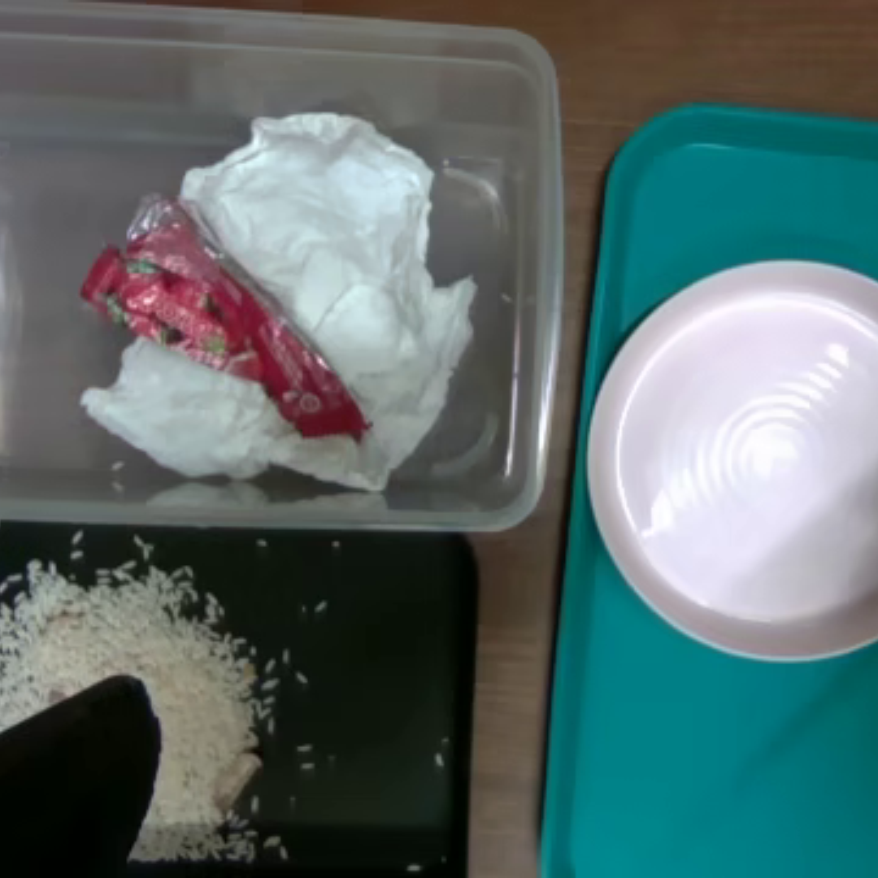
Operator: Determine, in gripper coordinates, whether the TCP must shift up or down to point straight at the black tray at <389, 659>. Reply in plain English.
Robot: You'd move down.
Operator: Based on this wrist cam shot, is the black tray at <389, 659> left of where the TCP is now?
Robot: Yes.
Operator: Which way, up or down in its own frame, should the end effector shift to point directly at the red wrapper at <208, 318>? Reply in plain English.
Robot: Shift down.
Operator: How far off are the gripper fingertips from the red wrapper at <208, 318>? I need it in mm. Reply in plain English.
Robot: approx 308 millimetres
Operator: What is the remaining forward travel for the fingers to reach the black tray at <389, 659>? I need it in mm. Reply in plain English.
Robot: 227 millimetres or so.
